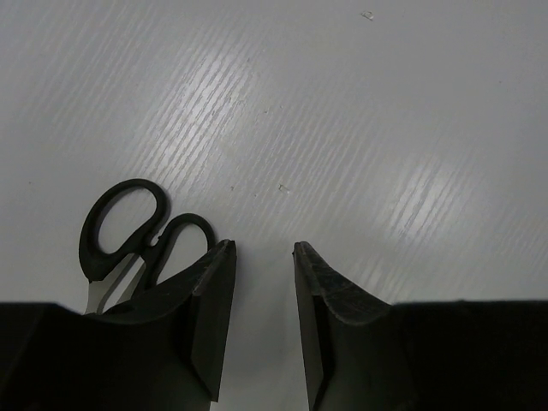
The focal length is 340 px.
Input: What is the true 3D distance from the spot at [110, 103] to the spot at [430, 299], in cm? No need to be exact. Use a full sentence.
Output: The 3D distance between the spot at [110, 103] and the spot at [430, 299] comes to 17 cm.
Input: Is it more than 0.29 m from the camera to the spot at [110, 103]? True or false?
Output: False.
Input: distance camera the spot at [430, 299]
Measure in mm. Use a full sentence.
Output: Looking through the camera, the spot at [430, 299] is about 157 mm away.
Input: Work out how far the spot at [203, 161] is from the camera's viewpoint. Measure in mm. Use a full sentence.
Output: In this image, the depth of the spot at [203, 161] is roughly 150 mm.
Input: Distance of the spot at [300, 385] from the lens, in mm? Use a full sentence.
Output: The spot at [300, 385] lies at roughly 155 mm from the camera.
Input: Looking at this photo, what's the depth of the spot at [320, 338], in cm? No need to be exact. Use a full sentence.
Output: The spot at [320, 338] lies at roughly 6 cm from the camera.
